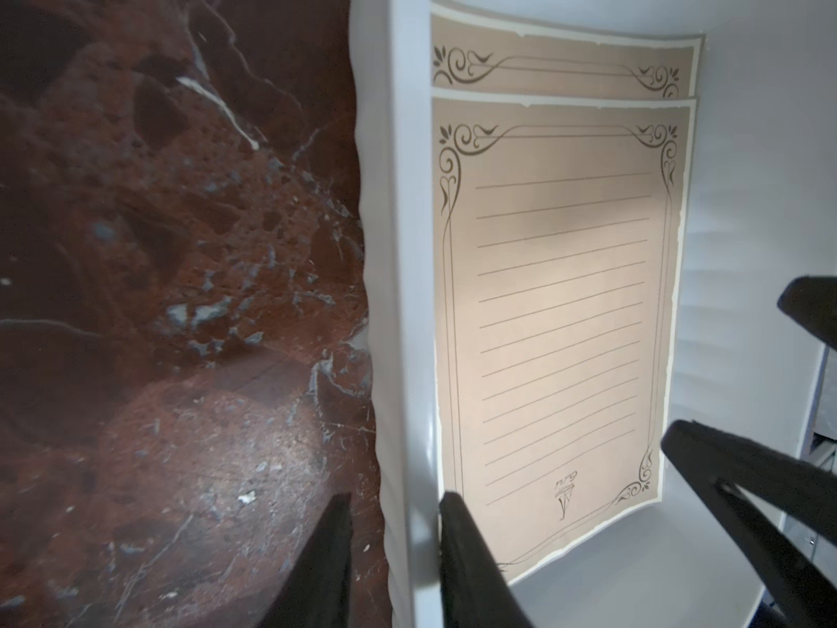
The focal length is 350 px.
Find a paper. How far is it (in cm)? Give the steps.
Position in the image: (561, 175)
Endpoints: (544, 558), (564, 98)
Apparent size = √((564 - 544)² + (558 - 98)²) = 460 px
Physical size ≈ 24.8 cm
Distance from the camera = focal length × physical size / apparent size = 350 × 24.8 / 460 = 18.9 cm
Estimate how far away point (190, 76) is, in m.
0.11
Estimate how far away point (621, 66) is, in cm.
17.5
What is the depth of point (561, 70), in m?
0.16
